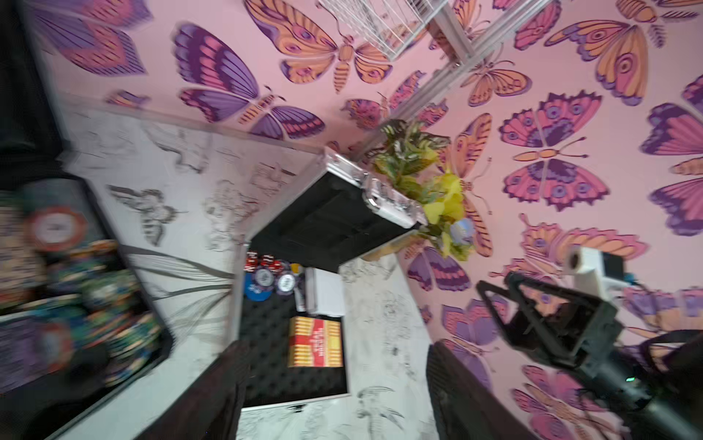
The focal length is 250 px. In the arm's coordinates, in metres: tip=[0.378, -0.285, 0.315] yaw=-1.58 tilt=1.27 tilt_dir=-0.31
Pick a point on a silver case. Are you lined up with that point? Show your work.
Silver case: at (330, 217)
Spot straight below the gripper: (150, 402)
Gap right in the picture ≈ 0.113 m
Gap up in the picture ≈ 0.209 m
Picture right, in the arm's axes = (cos(yaw), sin(yaw)) = (cos(-1.58), sin(-1.58)) = (-0.009, -1.000)
Picture up, in the arm's axes = (-sin(yaw), cos(yaw)) = (1.000, -0.009)
Move = gap right · picture right + gap up · picture up = 0.113 · (-0.009, -1.000) + 0.209 · (1.000, -0.009) = (0.208, -0.115) m
Goal = tip + move = (0.378, -0.285) + (0.208, -0.115) = (0.586, -0.400) m
Length of the move = √(0.208² + (-0.115)²) = 0.238 m
Lined up (within 0.02 m)? 0.238 ≥ 0.02, so no
